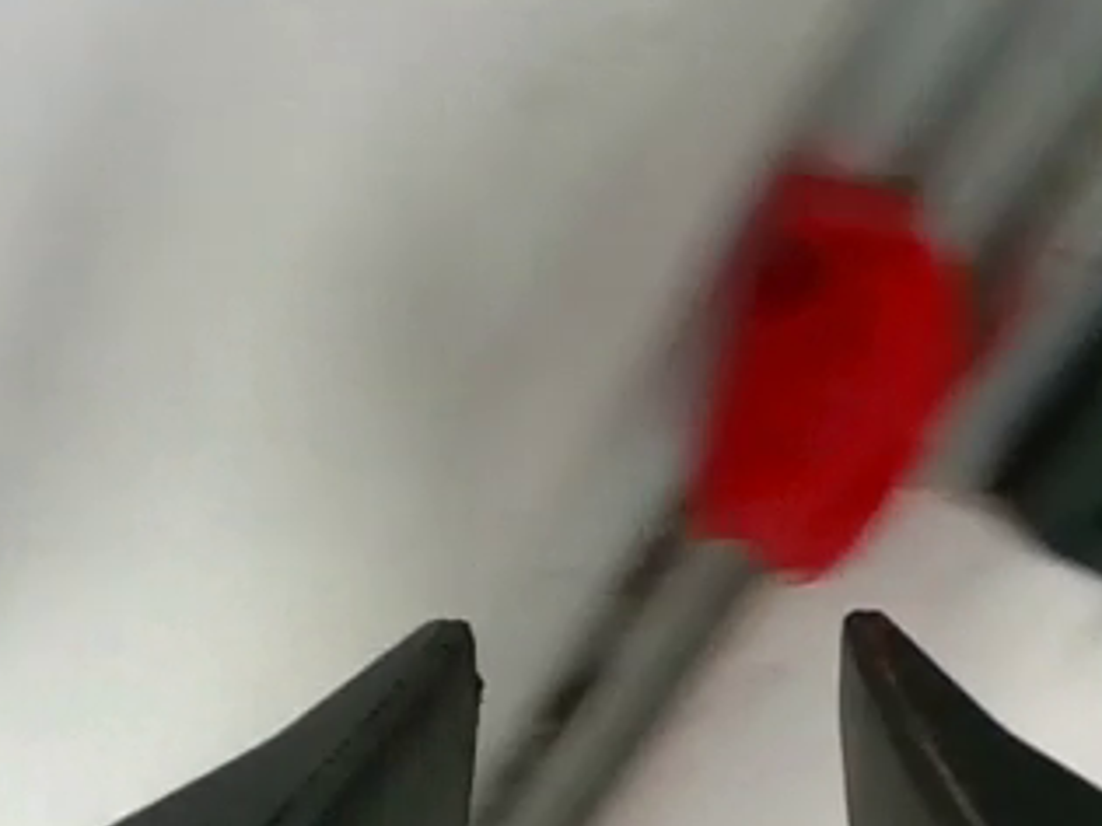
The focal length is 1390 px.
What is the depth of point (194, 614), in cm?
18.2
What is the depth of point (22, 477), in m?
0.17
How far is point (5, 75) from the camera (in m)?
0.14
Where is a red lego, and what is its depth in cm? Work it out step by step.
Pixel: (823, 355)
Edges: (737, 544), (912, 194)
Apparent size = sqrt((912 - 737)^2 + (544 - 194)^2) = 391 px
Real size ≈ 5.0 cm
Depth = focal length * real size / apparent size = 1390 * 5.0 / 391 = 17.8 cm
